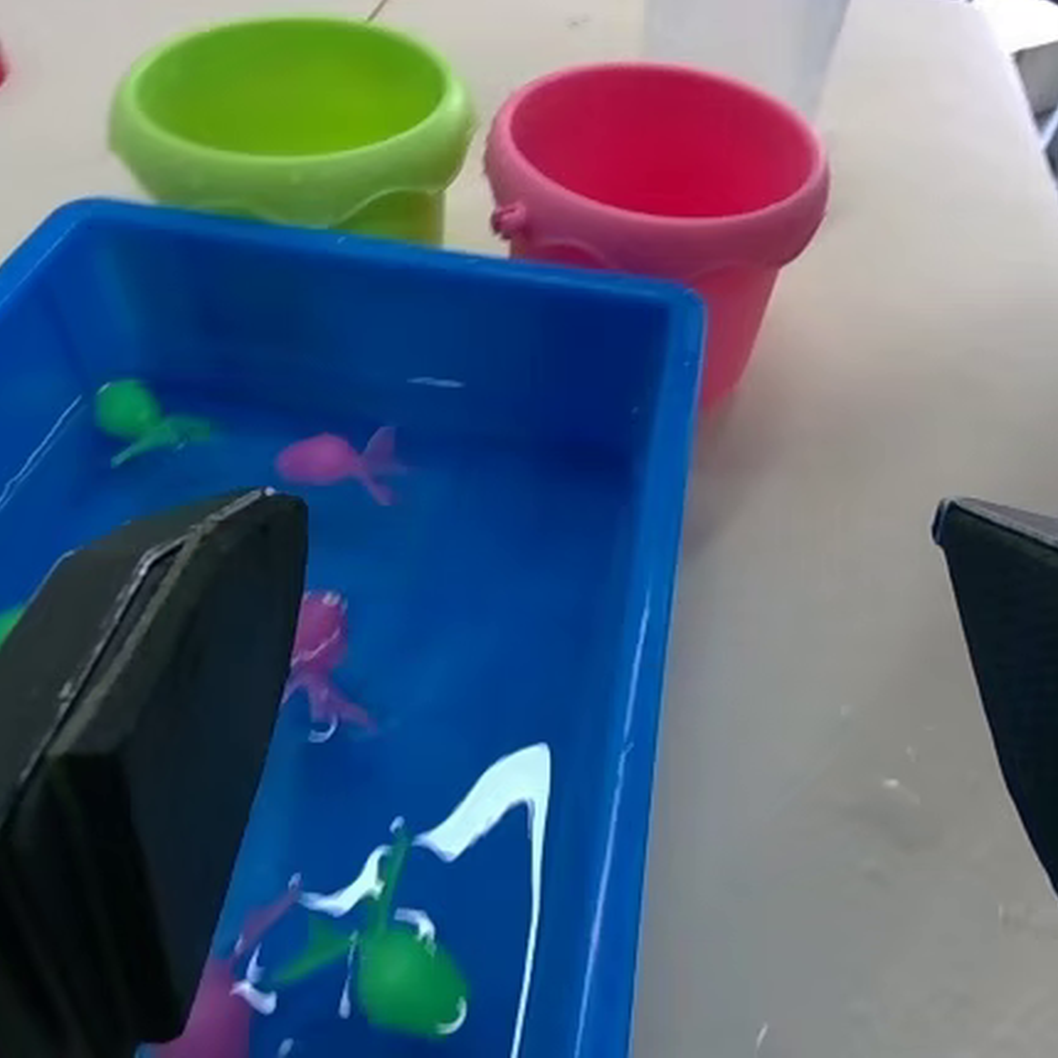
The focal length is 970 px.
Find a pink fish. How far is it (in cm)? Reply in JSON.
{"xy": [321, 459], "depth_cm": 30.0}
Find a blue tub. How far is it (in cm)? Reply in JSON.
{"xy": [509, 578], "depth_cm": 27.9}
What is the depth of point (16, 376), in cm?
26.9
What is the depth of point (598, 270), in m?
0.280
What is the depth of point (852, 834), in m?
0.251
